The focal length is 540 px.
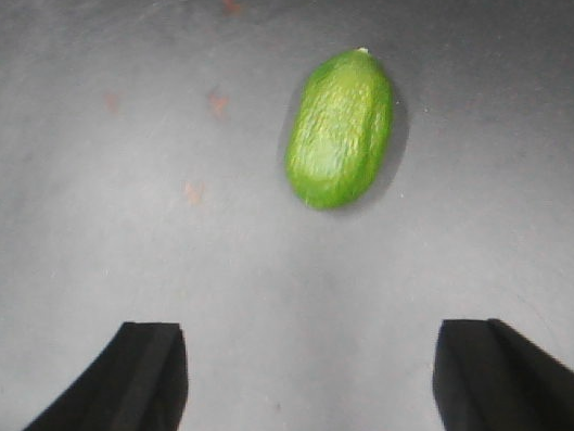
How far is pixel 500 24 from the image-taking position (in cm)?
27.6

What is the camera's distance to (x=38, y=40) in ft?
1.012

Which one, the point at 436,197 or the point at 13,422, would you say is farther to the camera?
the point at 13,422

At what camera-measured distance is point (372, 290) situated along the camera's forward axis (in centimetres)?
27.6

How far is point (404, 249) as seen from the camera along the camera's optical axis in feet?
0.902

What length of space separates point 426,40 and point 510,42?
0.042 metres

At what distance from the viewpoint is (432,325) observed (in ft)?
0.890

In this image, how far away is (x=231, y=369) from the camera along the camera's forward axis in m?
0.285

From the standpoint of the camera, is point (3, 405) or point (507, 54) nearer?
point (507, 54)

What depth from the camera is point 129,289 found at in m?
0.294

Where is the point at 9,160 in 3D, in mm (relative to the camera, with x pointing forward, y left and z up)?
(307, 154, 31)

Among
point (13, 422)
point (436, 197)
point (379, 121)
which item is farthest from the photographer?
point (13, 422)

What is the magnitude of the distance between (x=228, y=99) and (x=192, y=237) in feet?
0.254

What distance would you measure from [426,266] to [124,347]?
19.9 centimetres

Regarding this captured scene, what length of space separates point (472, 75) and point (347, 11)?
0.244 ft

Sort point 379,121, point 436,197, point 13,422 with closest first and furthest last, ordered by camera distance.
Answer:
point 379,121 < point 436,197 < point 13,422

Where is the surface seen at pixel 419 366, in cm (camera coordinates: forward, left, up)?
(27.0, -6.7, -7.7)

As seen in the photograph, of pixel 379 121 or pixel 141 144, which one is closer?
pixel 379 121

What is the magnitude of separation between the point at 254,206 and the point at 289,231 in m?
0.023

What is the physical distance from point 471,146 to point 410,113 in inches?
1.40

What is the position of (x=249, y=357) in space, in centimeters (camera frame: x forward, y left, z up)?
(28.4, 2.0, -7.5)

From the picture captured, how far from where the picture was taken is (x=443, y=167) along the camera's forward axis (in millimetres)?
275

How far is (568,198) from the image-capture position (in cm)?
26.6
